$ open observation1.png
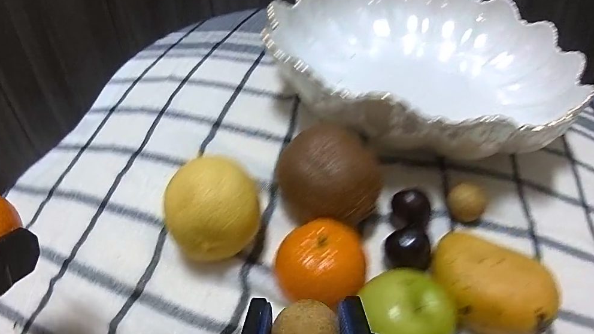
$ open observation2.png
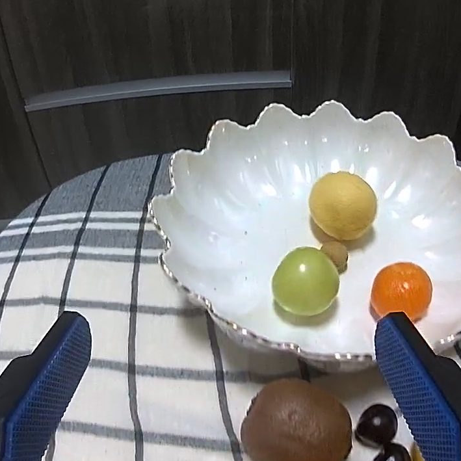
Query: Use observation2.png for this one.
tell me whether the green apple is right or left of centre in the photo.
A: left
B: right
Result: B
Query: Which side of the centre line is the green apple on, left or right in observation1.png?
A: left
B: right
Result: B
